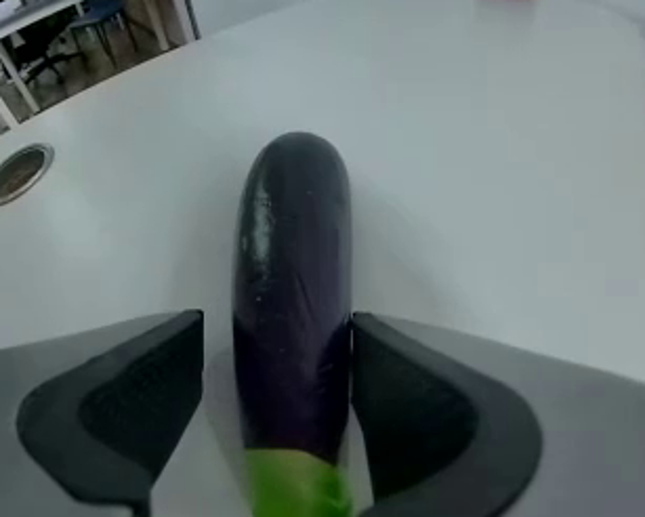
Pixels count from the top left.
<question>What is the distance between the camera and the surface at (452, 70)? [mm]</question>
<answer>218 mm</answer>
<question>is there a dark purple eggplant here</question>
<answer>yep</answer>
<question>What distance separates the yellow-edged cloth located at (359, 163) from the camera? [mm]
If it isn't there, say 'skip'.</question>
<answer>skip</answer>
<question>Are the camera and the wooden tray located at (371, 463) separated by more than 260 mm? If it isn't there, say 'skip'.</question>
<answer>skip</answer>
<question>Depth estimate for the surface at (526, 198), please. [mm]</question>
<answer>153 mm</answer>
